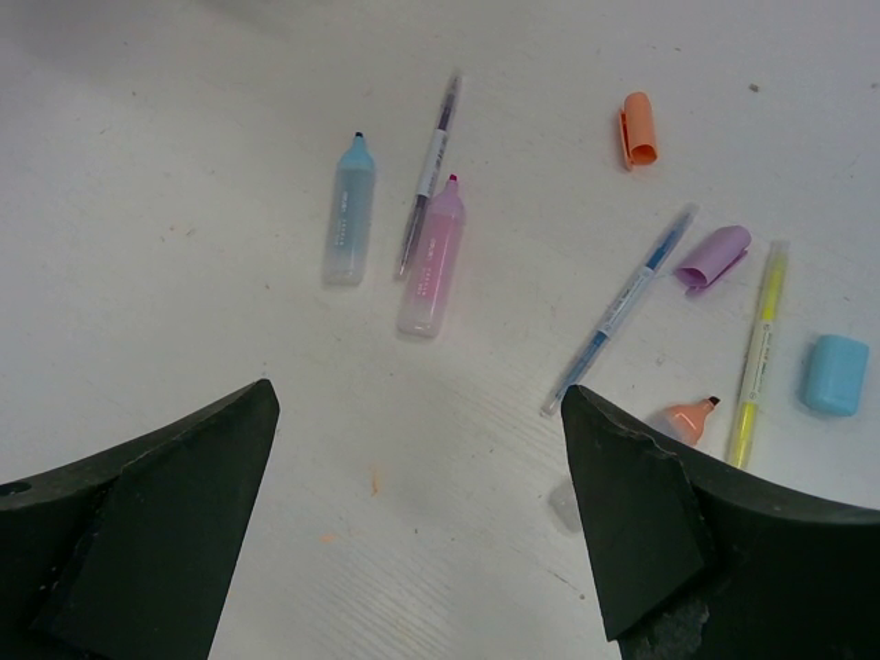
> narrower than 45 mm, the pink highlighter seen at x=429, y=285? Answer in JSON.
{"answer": true}
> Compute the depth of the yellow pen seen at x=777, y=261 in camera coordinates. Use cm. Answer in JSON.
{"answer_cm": 30.7}
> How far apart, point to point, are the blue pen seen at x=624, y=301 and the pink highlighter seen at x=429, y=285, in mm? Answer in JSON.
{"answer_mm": 113}
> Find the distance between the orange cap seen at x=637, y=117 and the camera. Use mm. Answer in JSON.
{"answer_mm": 324}
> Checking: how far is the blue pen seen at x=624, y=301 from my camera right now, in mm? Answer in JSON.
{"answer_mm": 310}
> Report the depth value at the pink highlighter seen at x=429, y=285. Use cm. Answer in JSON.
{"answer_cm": 31.3}
